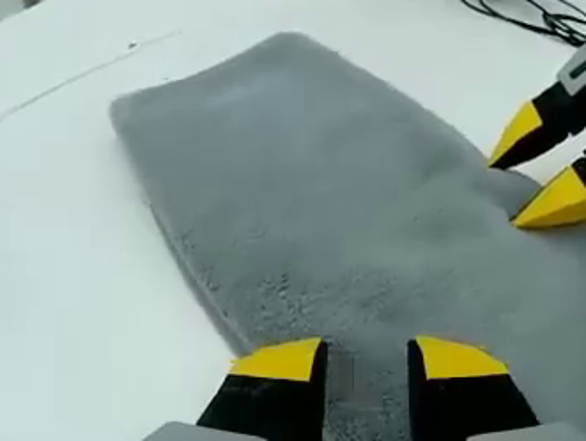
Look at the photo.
Find which of the surface at <248, 193> and the surface at <239, 418> lies farther from the camera. Answer in a sentence.
Of the surface at <248, 193> and the surface at <239, 418>, the more distant from the viewpoint is the surface at <248, 193>.
Find which of the surface at <567, 372> and the surface at <188, 29> lies farther from the camera. Answer in a sentence.
Of the surface at <567, 372> and the surface at <188, 29>, the more distant from the viewpoint is the surface at <188, 29>.
Find which of the surface at <174, 395> and the surface at <268, 388> lies farther from the camera. Answer in a sentence.
Of the surface at <174, 395> and the surface at <268, 388>, the more distant from the viewpoint is the surface at <174, 395>.
Along the viewing direction, how far away is the surface at <411, 252>? I need it in inches. A rough figure will do. Answer in a sentence.
The distance between the lens and the surface at <411, 252> is 7 inches.
What's the 3D distance the surface at <411, 252> to the surface at <567, 372>? I need it in inches. A rough figure will do. Answer in a sentence.
From the surface at <411, 252> to the surface at <567, 372> it is 4 inches.
Estimate the real-world distance between the surface at <239, 418> and the surface at <248, 193>. I need it in inches. A rough figure will do. Answer in a sentence.
Taking depth into account, the surface at <239, 418> and the surface at <248, 193> are 5 inches apart.
